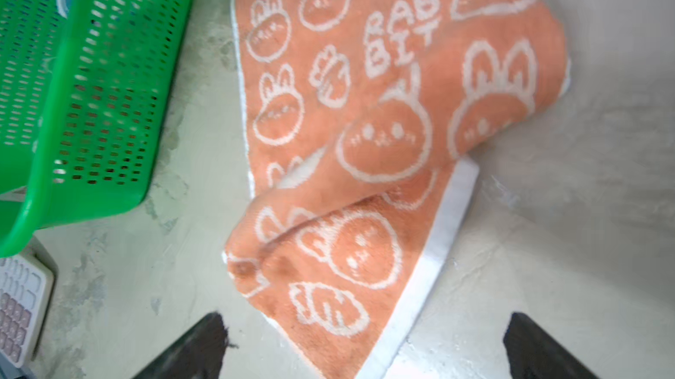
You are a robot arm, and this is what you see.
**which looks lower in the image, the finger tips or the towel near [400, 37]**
the finger tips

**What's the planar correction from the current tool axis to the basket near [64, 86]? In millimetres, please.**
224 to the left, 40 up

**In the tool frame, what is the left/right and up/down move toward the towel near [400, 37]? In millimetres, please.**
28 to the right, 72 up

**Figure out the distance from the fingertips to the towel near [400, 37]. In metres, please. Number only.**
0.179

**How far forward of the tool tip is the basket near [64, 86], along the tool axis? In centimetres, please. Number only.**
16.2

